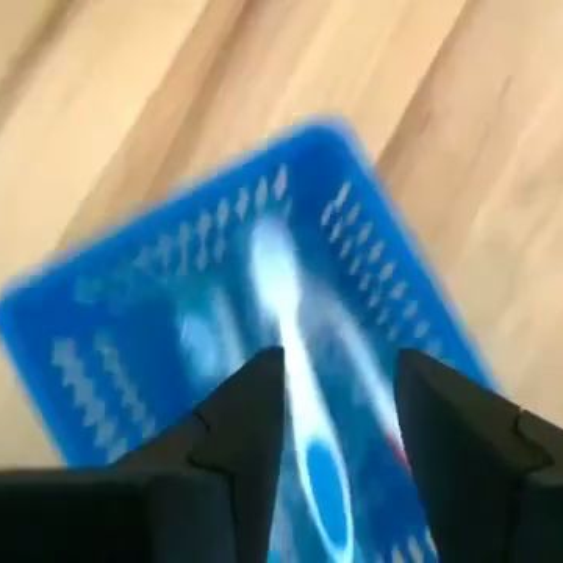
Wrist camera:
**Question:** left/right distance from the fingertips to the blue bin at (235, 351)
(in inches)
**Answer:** Left 1.3 in.

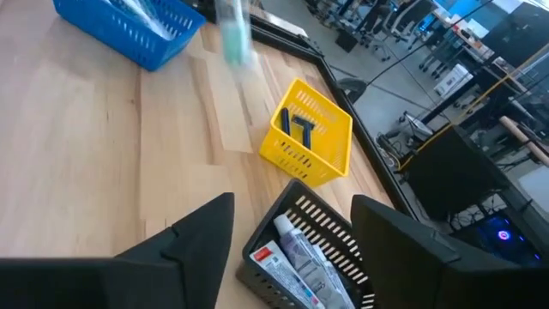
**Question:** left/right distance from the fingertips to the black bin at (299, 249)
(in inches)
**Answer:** Right 0.6 in.

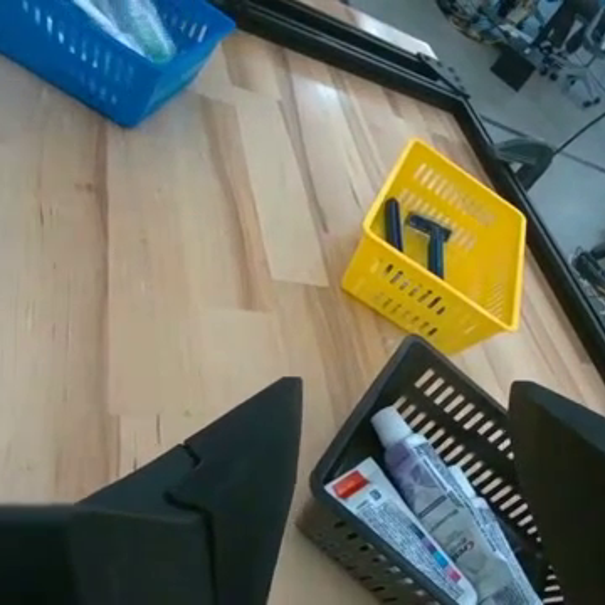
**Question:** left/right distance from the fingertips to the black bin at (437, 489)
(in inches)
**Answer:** Right 1.0 in.

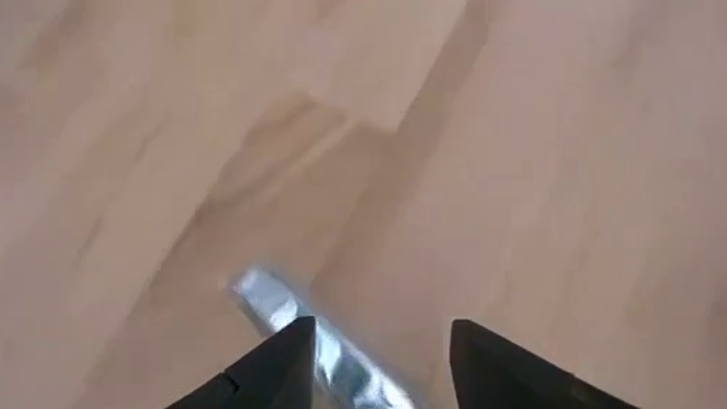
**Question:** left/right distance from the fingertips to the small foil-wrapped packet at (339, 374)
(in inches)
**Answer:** Left 0.5 in.

